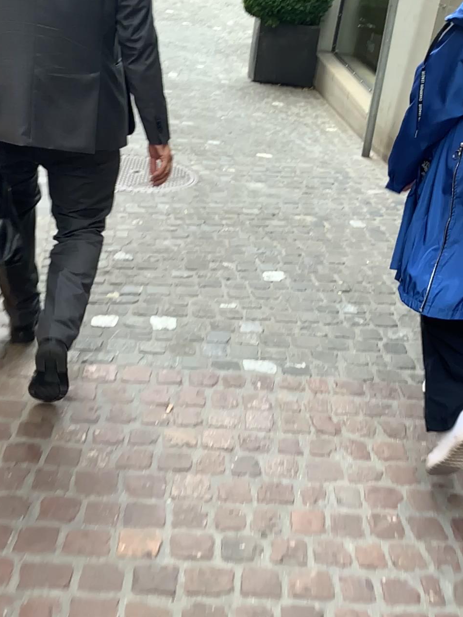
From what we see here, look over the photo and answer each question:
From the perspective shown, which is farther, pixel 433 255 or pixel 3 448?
pixel 3 448

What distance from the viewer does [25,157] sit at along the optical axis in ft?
6.78

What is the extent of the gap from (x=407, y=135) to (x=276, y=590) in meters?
1.15

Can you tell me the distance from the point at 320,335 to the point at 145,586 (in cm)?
137

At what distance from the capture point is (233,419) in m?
2.36

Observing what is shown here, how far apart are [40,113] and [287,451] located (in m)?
1.15

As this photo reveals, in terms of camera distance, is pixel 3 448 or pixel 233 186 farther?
pixel 233 186

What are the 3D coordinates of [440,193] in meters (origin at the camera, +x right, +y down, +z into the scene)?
(0.53, -0.29, 1.92)

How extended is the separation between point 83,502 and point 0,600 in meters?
0.34

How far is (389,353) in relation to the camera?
9.24 ft

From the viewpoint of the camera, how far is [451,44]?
1830mm

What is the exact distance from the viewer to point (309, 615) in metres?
1.69

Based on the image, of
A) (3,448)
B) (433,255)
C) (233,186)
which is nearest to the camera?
(433,255)

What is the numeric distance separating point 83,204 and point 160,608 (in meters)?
1.12

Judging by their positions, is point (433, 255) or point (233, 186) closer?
point (433, 255)

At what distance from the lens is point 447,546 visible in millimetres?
1926

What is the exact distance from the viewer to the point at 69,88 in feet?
6.65

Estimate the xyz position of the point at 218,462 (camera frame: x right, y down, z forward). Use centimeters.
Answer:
(-4, 42, 215)

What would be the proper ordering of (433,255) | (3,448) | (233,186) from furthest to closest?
(233,186)
(3,448)
(433,255)

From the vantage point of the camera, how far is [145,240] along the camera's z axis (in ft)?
11.7

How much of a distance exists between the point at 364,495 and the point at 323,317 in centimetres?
105

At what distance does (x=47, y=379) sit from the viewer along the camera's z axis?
2.17 meters

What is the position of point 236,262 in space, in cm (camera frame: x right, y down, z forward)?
(2, -20, 342)
